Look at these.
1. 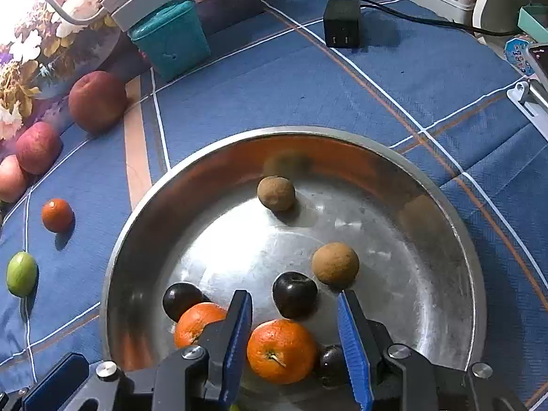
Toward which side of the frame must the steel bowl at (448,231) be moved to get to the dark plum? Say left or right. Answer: Left
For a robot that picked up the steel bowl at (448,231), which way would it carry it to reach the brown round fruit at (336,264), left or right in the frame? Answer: Left
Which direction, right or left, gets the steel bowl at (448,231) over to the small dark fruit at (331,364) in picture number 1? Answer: Left
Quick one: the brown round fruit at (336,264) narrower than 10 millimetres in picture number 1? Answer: No
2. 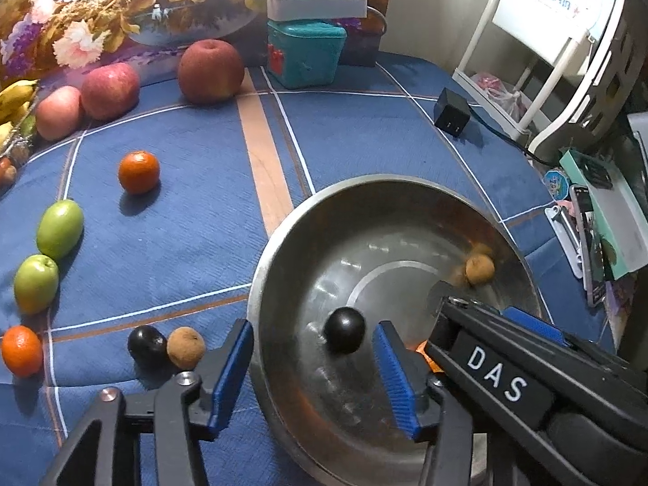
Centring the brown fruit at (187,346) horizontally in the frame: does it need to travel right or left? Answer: Right
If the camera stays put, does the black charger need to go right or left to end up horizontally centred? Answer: Left
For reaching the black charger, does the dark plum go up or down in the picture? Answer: Up
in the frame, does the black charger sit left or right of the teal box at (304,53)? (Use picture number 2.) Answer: Right
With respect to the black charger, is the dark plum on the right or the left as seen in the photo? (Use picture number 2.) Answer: Left
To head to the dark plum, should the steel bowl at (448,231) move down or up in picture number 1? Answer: Down
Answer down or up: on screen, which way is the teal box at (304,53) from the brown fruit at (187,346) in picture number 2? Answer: Up
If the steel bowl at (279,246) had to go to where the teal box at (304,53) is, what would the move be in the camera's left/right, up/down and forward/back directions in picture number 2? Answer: Right by 11 millimetres / up by 219 millimetres / forward by 95 millimetres
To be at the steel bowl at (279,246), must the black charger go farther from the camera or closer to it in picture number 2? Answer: Closer
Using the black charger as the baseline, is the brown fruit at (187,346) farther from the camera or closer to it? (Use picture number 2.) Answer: Closer
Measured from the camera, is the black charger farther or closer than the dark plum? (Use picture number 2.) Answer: Farther
